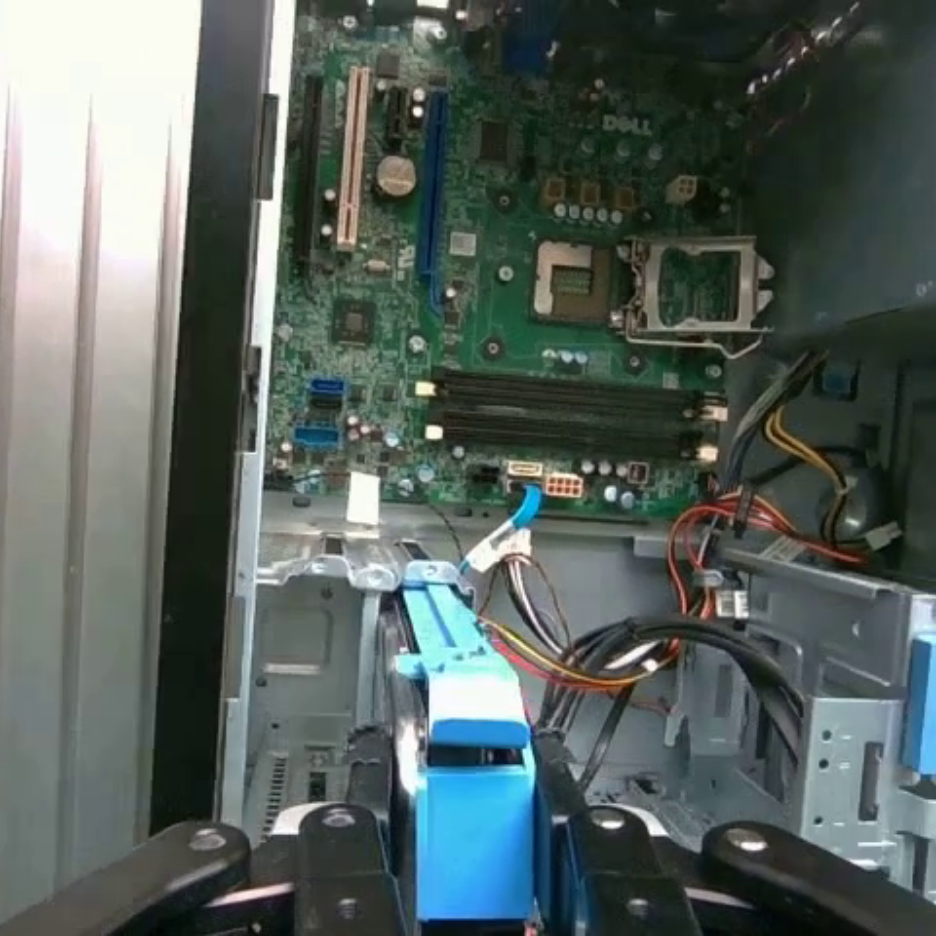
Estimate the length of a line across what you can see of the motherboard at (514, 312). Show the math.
Actual size ≈ 23.6 cm
Edges: (501, 506), (532, 47)
Size in the image = √((532 − 501)² + (506 − 47)²) = 460 px
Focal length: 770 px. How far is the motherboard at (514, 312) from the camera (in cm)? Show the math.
Depth = focal length × actual size ÷ size in the image = 770 × 23.6 ÷ 460 = 39.5 cm
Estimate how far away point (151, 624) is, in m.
0.408
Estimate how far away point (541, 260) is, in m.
0.400
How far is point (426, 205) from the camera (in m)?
0.394
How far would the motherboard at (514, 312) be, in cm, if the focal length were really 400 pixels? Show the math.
Depth = focal length × actual size ÷ size in the image = 400 × 23.6 ÷ 460 = 20.5 cm
